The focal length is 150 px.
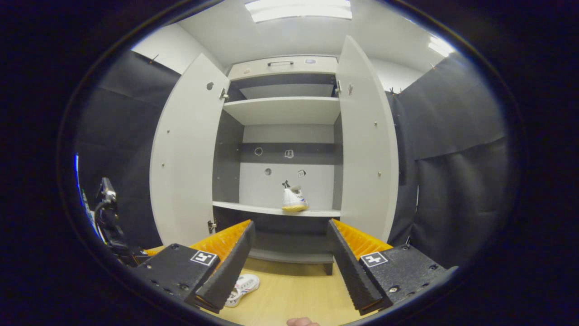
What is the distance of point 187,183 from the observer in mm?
357

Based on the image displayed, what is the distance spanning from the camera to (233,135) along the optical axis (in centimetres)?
67.0

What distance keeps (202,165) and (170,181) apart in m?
0.155

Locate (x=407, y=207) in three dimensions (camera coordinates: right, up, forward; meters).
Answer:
(0.912, -0.357, 0.807)

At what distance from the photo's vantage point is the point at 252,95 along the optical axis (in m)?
0.714

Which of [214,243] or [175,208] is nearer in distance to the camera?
[214,243]

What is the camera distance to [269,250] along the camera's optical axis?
47.2 centimetres

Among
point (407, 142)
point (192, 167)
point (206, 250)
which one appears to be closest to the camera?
point (206, 250)

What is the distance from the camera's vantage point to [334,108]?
1.803 ft

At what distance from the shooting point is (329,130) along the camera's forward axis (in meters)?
0.721

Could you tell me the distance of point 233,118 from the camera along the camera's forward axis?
65.1 cm

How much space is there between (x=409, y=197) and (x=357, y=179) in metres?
0.949

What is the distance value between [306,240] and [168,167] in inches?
24.37

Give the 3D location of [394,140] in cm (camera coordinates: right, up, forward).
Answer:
(15.9, 4.6, 17.6)

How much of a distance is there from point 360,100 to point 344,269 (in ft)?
1.160

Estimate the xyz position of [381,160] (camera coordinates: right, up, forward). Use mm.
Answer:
(151, 13, 205)

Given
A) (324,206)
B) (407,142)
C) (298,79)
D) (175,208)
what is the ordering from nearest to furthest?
1. (175,208)
2. (298,79)
3. (324,206)
4. (407,142)

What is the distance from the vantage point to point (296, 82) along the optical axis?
59.3cm

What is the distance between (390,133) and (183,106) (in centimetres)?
51.9

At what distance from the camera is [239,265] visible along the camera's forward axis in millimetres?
84

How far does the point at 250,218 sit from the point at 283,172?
1.081 feet

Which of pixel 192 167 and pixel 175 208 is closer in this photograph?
pixel 175 208

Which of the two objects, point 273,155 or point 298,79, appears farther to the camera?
point 273,155
